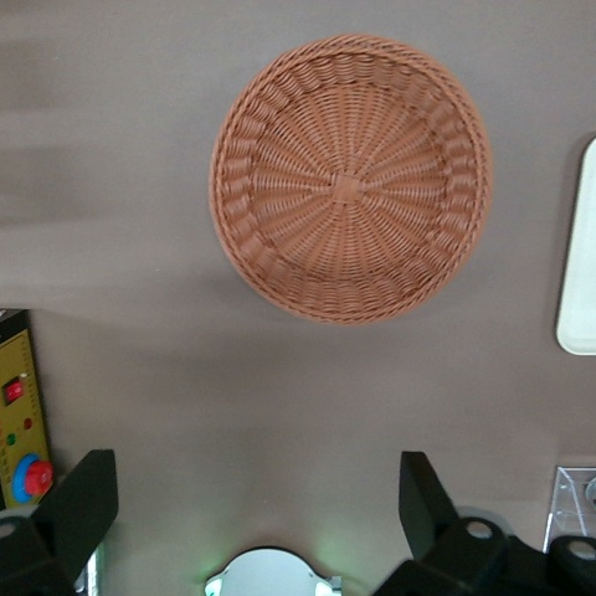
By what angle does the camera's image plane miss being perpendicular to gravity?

16°.

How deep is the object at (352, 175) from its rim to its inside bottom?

1.8 inches.

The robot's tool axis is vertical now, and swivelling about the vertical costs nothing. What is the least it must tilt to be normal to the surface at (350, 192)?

1°.

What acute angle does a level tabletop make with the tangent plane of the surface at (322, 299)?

50°.

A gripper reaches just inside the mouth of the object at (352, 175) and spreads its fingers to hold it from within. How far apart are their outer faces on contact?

10.8 inches.

